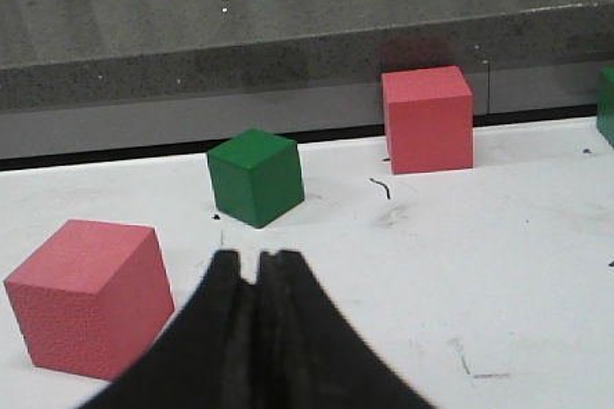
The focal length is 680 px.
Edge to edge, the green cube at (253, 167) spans 6.3 cm.
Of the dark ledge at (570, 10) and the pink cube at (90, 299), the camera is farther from the dark ledge.
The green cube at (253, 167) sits 46.0 cm from the camera.
